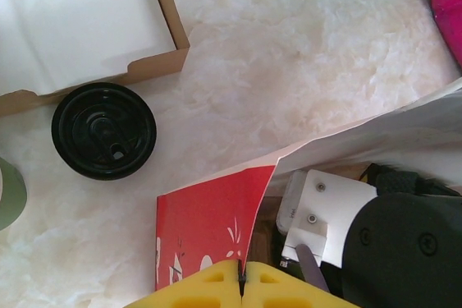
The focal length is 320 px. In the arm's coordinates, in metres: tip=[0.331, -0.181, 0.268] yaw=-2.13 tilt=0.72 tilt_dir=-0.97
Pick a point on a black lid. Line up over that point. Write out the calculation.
Black lid: pixel (103, 126)
Where the gripper would land: (217, 267)
Offset right in the image: about -0.062 m
Offset up in the image: about 0.108 m
Image right, in the arm's axes = (cos(yaw), sin(yaw)) = (cos(-2.13), sin(-2.13)) = (-0.531, -0.848)
Image up, in the arm's axes = (-sin(yaw), cos(yaw)) = (0.848, -0.531)
Move = offset right * image right + offset up * image up = -0.062 * (-0.531, -0.848) + 0.108 * (0.848, -0.531) = (0.125, -0.005) m
New position = tip + move = (0.331, -0.181) + (0.125, -0.005) = (0.456, -0.186) m
Length of the move = sqrt(0.125^2 + (-0.005)^2) = 0.125 m
Lined up to begin with (within 0.02 m)? 0.125 >= 0.02, so no
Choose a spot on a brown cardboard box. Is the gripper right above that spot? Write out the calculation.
Brown cardboard box: pixel (162, 64)
Where the gripper would land: (217, 267)
Offset right in the image: about -0.011 m
Offset up in the image: about 0.172 m
Image right, in the arm's axes = (cos(yaw), sin(yaw)) = (cos(-2.13), sin(-2.13)) = (-0.531, -0.848)
Image up, in the arm's axes = (-sin(yaw), cos(yaw)) = (0.848, -0.531)
Move = offset right * image right + offset up * image up = -0.011 * (-0.531, -0.848) + 0.172 * (0.848, -0.531) = (0.152, -0.082) m
New position = tip + move = (0.331, -0.181) + (0.152, -0.082) = (0.483, -0.263) m
Length of the move = sqrt(0.152^2 + (-0.082)^2) = 0.173 m
Lined up (within 0.02 m)? 0.173 >= 0.02, so no
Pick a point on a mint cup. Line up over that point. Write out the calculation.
Mint cup: pixel (3, 183)
Where the gripper would land: (217, 267)
Offset right in the image: about -0.116 m
Offset up in the image: about 0.042 m
Image right, in the arm's axes = (cos(yaw), sin(yaw)) = (cos(-2.13), sin(-2.13)) = (-0.531, -0.848)
Image up, in the arm's axes = (-sin(yaw), cos(yaw)) = (0.848, -0.531)
Move = offset right * image right + offset up * image up = -0.116 * (-0.531, -0.848) + 0.042 * (0.848, -0.531) = (0.097, 0.076) m
New position = tip + move = (0.331, -0.181) + (0.097, 0.076) = (0.428, -0.105) m
Length of the move = sqrt(0.097^2 + 0.076^2) = 0.123 m
Lined up to begin with (within 0.02 m)? 0.123 >= 0.02, so no
